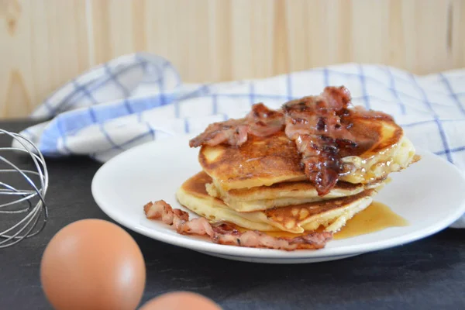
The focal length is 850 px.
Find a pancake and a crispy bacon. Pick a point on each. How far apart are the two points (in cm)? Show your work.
Pancake: at (287, 158), depth ≈ 47.6 cm
Crispy bacon: at (302, 129), depth ≈ 49.2 cm
Gap across the image ≈ 1.9 cm
Depth gap = 49.2 − 47.6 = 1.6 cm
Total distance = √(gap across the image² + depth gap²) = √(1.9² + 1.6²) = 2.5 cm
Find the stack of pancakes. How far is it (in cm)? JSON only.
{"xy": [286, 186], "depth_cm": 46.5}
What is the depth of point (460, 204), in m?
0.469
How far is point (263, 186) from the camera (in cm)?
46.8
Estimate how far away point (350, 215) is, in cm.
47.5
